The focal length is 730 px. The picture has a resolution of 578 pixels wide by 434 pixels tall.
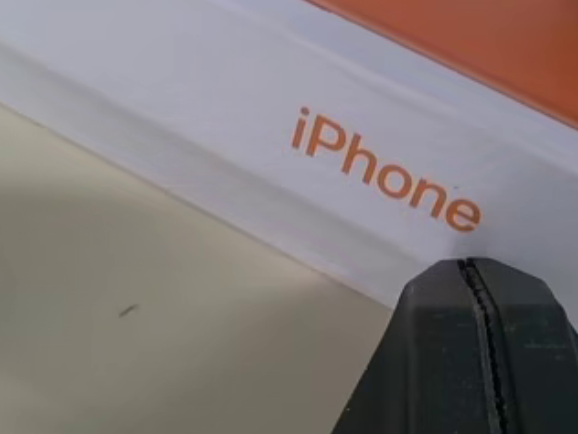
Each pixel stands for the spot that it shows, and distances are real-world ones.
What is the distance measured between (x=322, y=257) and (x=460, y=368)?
0.052 metres

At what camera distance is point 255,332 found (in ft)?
0.379

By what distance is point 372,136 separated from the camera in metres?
0.093

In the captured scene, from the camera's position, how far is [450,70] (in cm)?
9.2

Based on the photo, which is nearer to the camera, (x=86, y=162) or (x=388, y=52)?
(x=388, y=52)

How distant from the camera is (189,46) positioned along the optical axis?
3.96 inches

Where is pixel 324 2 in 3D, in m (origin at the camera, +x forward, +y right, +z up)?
(0.098, 0.005, 0.029)

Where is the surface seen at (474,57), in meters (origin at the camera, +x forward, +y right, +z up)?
(0.096, 0.025, 0.022)

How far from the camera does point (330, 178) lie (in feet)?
0.332

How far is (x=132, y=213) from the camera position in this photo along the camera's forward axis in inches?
4.99

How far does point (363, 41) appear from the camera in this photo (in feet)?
0.305

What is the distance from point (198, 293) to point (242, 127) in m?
0.030

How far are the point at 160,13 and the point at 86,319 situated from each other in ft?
0.151

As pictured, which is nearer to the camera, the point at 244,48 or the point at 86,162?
the point at 244,48

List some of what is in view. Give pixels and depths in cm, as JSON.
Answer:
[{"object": "white box", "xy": [90, 79], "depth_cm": 11.3}, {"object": "lid", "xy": [419, 43], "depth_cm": 9.6}]

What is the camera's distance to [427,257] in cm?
10.1
